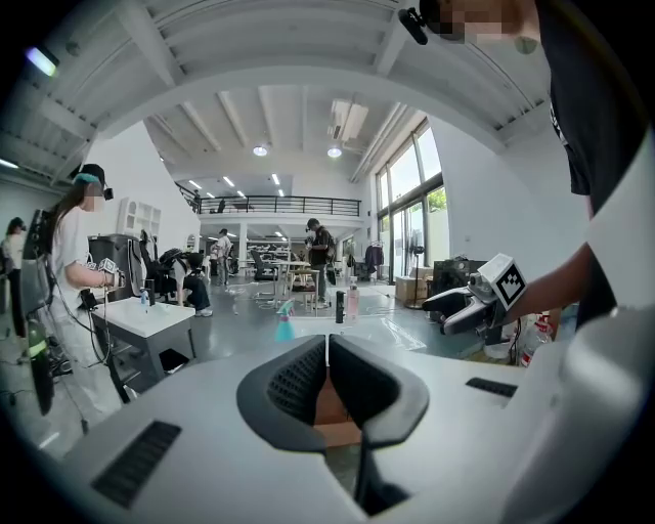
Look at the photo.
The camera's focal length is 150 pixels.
Could you estimate how far the spray bottle at pixel 285,325 is from the camera? Roughly is fine. Don't use digits.
Fifty-two centimetres

How far back from the lens is the surface at 250,234? Roughly is fine. Don't use digits.
Seven hundred seventeen centimetres

If I'm looking through this camera, how far away is the surface at 346,220? Roughly is fine. Don't use digits.
Seven hundred eight centimetres

